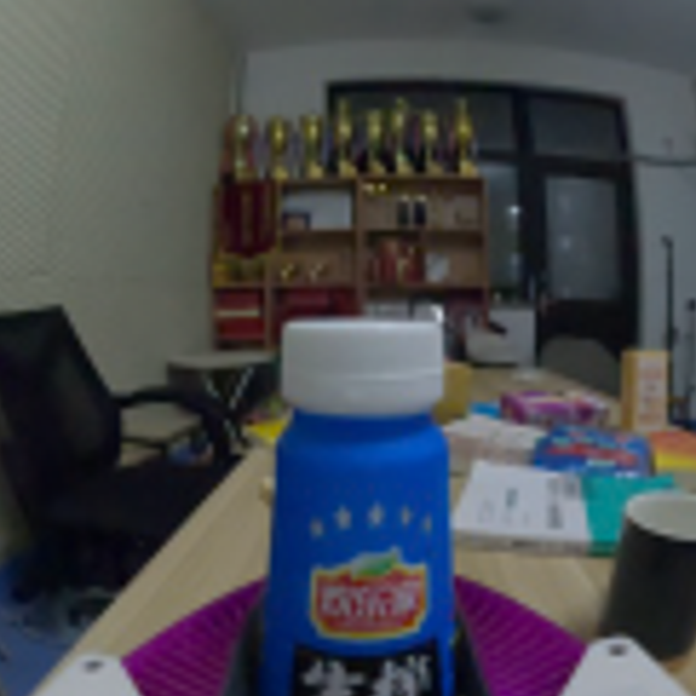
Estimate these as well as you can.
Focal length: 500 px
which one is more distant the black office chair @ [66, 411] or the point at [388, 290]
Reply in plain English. The point at [388, 290], I'd say.
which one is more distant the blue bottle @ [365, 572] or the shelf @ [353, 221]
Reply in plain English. I'd go with the shelf.
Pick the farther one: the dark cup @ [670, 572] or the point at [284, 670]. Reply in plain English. the dark cup @ [670, 572]
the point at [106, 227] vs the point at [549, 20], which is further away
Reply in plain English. The point at [549, 20], I'd say.
